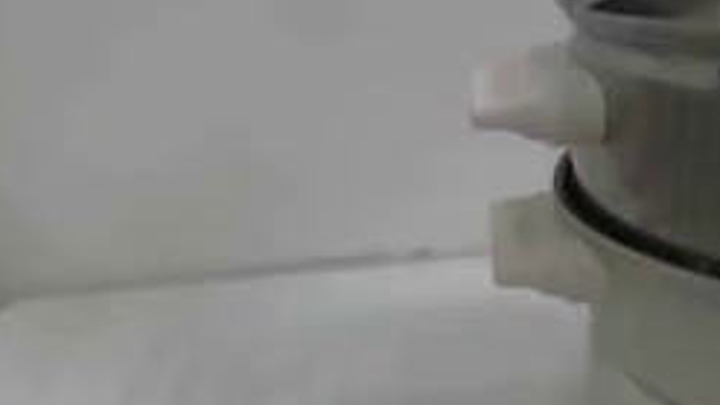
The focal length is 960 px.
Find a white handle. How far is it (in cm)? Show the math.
Location: (534, 88)
Edge pixels: (473, 94), (601, 94)
Size in pixels = 601 - 473 = 128 px
Physical size ≈ 4.4 cm
Distance = focal length * physical size / size in pixels = 960 * 4.4 / 128 = 33.0 cm
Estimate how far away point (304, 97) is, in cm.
68.6
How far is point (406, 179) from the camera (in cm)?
70.4
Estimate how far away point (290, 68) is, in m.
0.679
